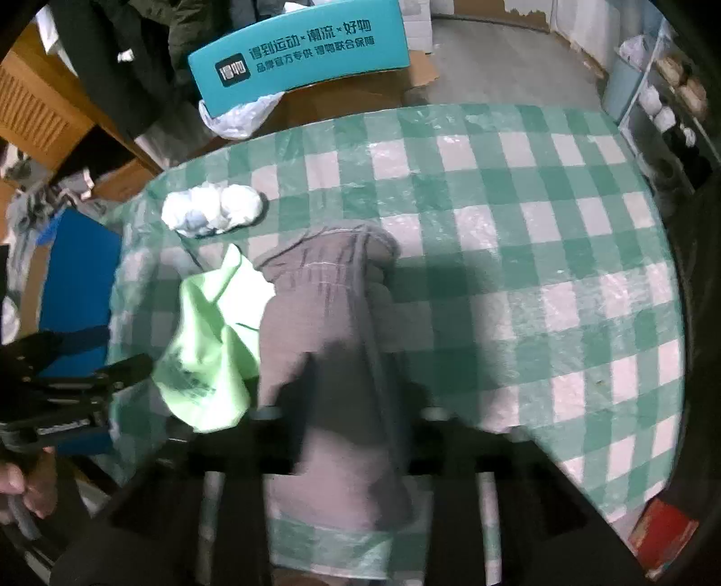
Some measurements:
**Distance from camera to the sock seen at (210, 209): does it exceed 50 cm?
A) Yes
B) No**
B)

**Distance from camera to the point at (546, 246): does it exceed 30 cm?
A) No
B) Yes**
A)

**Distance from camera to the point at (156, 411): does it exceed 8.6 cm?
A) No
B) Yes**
B)

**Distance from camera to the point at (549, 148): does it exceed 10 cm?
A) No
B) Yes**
B)

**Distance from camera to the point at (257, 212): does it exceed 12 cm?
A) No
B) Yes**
B)

